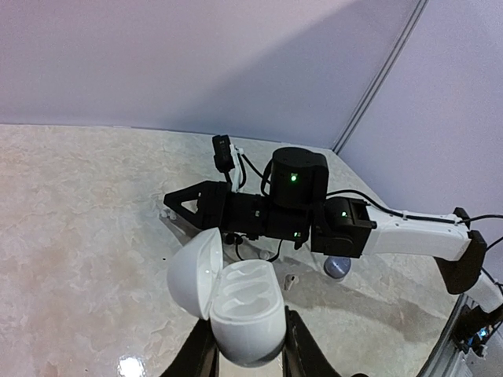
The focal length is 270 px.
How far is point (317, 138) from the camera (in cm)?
95.1
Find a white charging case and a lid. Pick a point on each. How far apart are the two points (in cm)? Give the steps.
White charging case: pixel (238, 296), depth ≈ 7.8 cm
Lid: pixel (196, 266), depth ≈ 8.1 cm
Difference across the image ≈ 1.6 cm
Depth difference = 8.1 − 7.8 = 0.3 cm
Straight-line distance = √(difference across the image² + depth difference²) = √(1.6² + 0.3²) = 1.6 cm
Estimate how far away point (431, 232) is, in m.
0.304
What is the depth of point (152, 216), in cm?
39.5
